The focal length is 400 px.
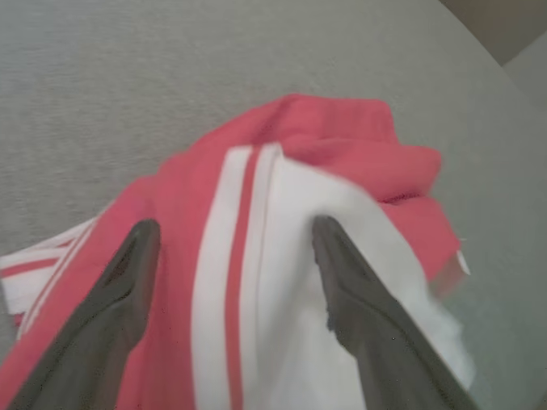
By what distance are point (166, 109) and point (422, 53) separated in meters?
0.358

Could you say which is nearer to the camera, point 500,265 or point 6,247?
point 6,247

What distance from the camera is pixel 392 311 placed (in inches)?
3.05

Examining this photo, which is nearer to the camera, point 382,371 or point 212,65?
point 382,371

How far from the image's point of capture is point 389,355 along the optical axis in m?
0.071

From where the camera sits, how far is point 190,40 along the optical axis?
280 mm

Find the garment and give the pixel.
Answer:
(331, 131)

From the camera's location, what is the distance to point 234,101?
26.7 centimetres

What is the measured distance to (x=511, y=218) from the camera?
387 mm

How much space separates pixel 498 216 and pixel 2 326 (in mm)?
386

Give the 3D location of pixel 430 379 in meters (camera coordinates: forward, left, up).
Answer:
(0.067, -0.025, -0.028)

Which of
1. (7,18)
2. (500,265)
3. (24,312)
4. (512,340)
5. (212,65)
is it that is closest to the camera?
(24,312)

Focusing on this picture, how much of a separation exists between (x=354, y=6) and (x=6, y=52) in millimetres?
384

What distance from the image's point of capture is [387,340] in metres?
0.073

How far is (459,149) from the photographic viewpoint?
39.3cm

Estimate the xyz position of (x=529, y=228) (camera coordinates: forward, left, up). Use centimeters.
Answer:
(39.6, -24.3, -2.2)

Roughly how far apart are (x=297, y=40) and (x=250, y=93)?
0.105 metres

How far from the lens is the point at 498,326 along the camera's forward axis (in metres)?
0.303
